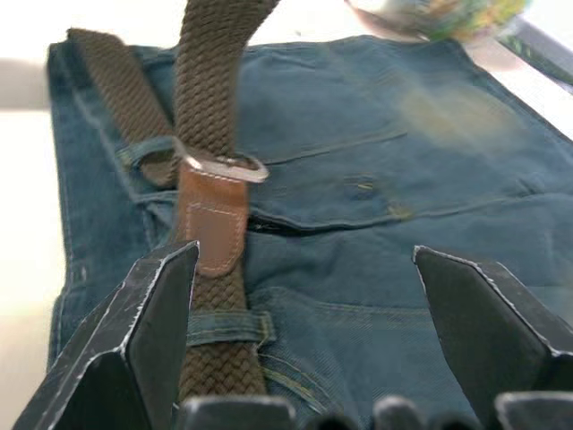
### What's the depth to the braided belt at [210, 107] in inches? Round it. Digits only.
7

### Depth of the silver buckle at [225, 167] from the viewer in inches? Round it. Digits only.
7

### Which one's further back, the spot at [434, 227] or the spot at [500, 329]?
spot at [434, 227]

